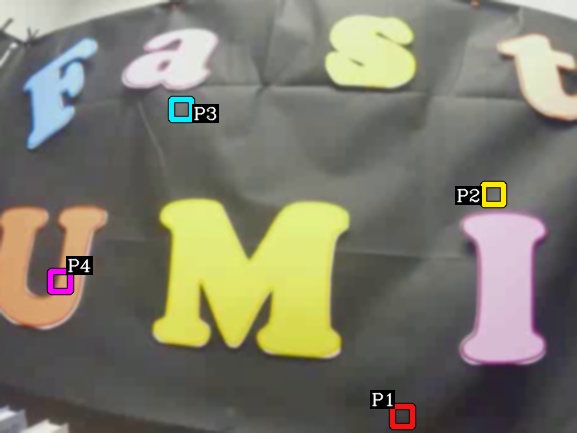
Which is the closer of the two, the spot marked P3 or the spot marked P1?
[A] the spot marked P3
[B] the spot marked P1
[B]

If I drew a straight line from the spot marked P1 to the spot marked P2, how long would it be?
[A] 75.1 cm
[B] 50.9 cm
[B]

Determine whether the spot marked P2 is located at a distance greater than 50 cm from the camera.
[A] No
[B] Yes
[B]

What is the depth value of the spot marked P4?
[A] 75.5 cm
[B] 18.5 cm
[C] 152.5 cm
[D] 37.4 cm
[A]

